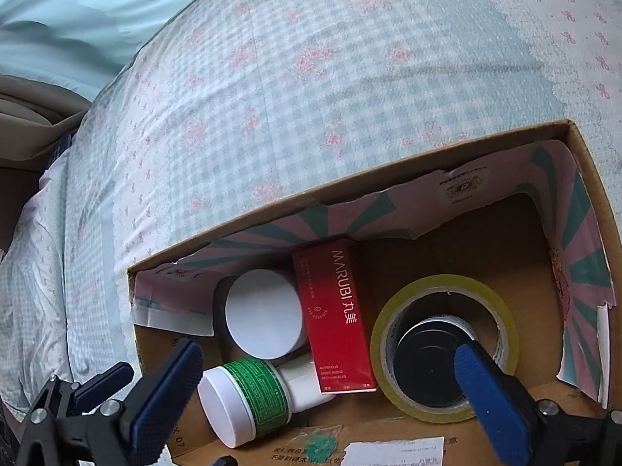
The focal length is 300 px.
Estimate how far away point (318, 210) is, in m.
0.149
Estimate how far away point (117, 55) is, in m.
0.627
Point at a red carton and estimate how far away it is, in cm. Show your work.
Pixel: (325, 276)
Opposite edges: (319, 245), (348, 391)
Apparent span = sqrt((348 - 319)**2 + (391 - 245)**2) = 149 px
Actual span ~ 10.2 cm
Depth = focal length * actual span / apparent span = 300 * 10.2 / 149 = 20.5 cm
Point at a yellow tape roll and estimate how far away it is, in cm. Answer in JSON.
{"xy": [387, 331], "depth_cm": 17.9}
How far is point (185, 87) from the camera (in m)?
0.340
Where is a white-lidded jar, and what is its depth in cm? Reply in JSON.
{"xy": [249, 398], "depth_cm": 19.7}
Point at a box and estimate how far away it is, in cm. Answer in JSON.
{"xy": [279, 464], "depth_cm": 17.0}
